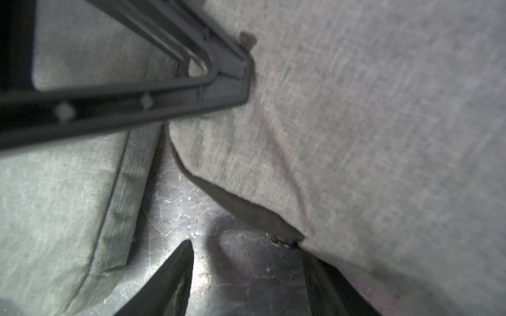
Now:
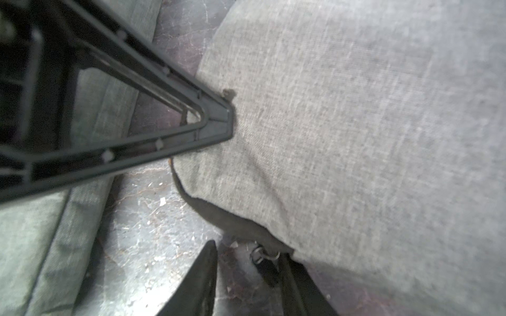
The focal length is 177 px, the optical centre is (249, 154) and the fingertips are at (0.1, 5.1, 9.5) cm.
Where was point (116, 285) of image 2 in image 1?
[160, 252]
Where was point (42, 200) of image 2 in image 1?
[98, 169]
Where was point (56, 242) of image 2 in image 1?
[111, 210]
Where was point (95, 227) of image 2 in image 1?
[141, 198]
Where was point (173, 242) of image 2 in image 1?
[213, 219]
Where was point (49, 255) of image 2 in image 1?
[105, 221]
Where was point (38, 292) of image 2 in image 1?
[98, 254]
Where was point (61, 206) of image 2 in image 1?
[114, 177]
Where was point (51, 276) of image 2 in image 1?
[108, 240]
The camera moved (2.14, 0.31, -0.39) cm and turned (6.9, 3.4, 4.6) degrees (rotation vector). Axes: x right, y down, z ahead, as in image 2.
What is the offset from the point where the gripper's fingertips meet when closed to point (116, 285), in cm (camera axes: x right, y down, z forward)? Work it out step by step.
Same point in image 1: (160, 252)
Lens distortion: small
With the camera's turn undone = (160, 252) rotated by (-6.9, -3.4, -4.6) degrees = (148, 294)
Parallax in x = 148 − 116 = 32 px
Pixels from centre = 148 − 249 = -101 px
Depth = (focal length × move right − pixels from centre × move ahead) / parallax = (177 × 2.14 − (-101) × (-0.39)) / 32 = (378.78 − 39.39) / 32 = 339.39 / 32 = 10.6 cm
Right of the camera ≈ -7.9 cm
Down from the camera ≈ 7.3 cm
Offset = (right, down, depth) − fingertips = (-7.9, 7.3, 10.6) − (0.1, 5.1, 9.5) = (-8.0, 2.2, 1.1) cm
Is that point where the fingertips would close? no
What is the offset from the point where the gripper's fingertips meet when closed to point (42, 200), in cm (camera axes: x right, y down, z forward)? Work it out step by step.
Same point in image 1: (98, 169)
Lens distortion: small
With the camera's turn undone = (98, 169) rotated by (-6.9, -3.4, -4.6) degrees = (78, 206)
Parallax in x = 78 − 42 = 36 px
Pixels from centre = 78 − 249 = -171 px
Depth = (focal length × move right − pixels from centre × move ahead) / parallax = (177 × 2.14 − (-171) × (-0.39)) / 36 = (378.78 − 66.69) / 36 = 312.09 / 36 = 8.7 cm
Right of the camera ≈ -10.1 cm
Down from the camera ≈ 2.1 cm
Offset = (right, down, depth) − fingertips = (-10.1, 2.1, 8.7) − (0.1, 5.1, 9.5) = (-10.2, -3.0, -0.8) cm
Is that point where the fingertips would close? no
